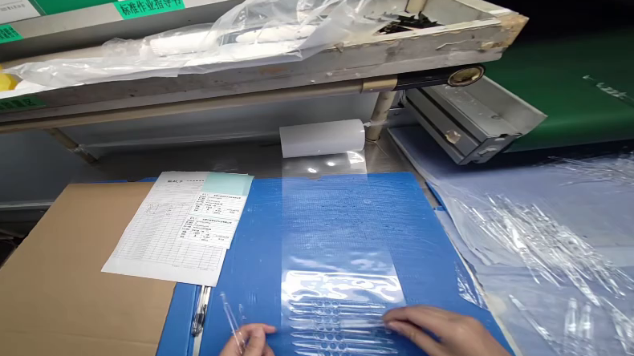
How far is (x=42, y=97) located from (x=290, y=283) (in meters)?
0.472

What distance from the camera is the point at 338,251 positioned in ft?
1.401

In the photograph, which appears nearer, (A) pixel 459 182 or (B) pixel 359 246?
(B) pixel 359 246

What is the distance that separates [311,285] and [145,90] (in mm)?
411

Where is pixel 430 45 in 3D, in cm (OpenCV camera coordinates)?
(10.0, -16.4, 27.6)

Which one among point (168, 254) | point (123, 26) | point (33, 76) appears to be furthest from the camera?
point (123, 26)

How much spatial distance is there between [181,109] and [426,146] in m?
0.507

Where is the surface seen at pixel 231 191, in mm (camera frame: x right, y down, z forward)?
(-174, 38, 499)

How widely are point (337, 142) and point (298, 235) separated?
25.6 centimetres

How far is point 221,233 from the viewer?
1.406 ft

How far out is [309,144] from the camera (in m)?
0.526

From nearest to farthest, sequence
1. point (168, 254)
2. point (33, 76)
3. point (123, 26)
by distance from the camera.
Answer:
point (33, 76) < point (168, 254) < point (123, 26)

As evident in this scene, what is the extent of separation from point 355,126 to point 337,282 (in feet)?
1.229

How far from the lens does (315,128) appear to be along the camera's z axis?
1.735ft

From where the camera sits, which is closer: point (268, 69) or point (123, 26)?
point (268, 69)

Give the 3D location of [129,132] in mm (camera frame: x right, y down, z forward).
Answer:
(-499, -165, 575)

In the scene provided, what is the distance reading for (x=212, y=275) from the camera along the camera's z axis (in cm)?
37.3

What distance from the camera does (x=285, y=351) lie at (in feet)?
1.059

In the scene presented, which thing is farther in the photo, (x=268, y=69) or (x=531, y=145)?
(x=531, y=145)

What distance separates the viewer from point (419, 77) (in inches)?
12.28

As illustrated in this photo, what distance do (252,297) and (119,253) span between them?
26.2 centimetres

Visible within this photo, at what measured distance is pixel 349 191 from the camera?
1.693ft

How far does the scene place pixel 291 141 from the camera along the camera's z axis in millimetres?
520
